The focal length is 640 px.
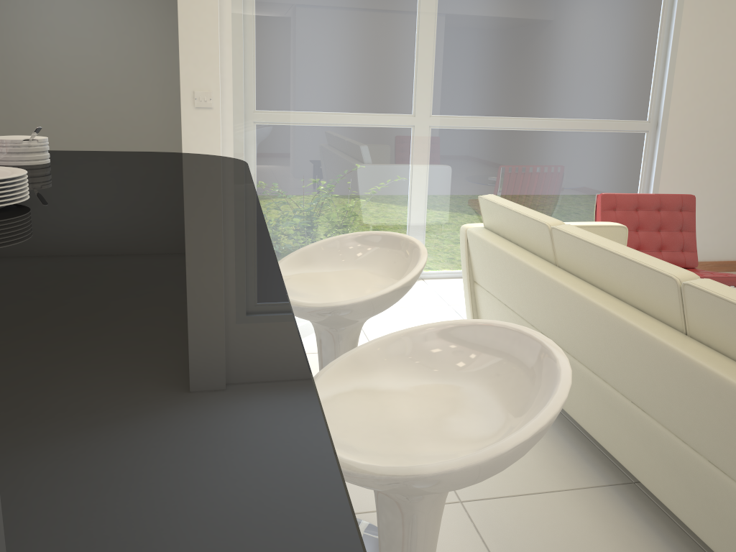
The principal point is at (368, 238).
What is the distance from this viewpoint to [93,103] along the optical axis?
26.1 feet

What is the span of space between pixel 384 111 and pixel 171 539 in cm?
453

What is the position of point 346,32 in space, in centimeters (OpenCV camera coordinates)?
(-15, -145, 450)

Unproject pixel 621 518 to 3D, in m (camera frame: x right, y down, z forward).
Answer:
(0.88, 0.98, 2.22)

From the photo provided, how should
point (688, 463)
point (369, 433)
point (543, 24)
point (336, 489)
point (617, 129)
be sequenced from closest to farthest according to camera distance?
point (336, 489)
point (369, 433)
point (688, 463)
point (543, 24)
point (617, 129)

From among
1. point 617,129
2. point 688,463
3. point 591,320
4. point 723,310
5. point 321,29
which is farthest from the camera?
point 617,129

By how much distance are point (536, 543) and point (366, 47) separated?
3471mm

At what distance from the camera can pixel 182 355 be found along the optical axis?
488 mm

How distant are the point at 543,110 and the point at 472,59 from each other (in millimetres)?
710

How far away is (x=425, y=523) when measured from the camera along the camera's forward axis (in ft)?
3.40

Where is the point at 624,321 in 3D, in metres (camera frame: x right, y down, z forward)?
(0.82, 0.27, 2.04)

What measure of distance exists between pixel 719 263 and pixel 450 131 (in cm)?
273

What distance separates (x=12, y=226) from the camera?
0.91 meters

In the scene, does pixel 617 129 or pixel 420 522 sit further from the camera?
pixel 617 129

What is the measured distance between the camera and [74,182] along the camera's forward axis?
4.39 ft

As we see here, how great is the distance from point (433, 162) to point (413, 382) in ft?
12.4

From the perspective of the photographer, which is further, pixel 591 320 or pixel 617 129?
pixel 617 129

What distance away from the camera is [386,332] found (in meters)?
3.88

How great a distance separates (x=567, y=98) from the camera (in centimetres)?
497

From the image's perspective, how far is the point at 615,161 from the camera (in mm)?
5180

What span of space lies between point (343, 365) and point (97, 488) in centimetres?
87

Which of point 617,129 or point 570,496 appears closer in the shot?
point 570,496

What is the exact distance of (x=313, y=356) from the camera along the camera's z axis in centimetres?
349
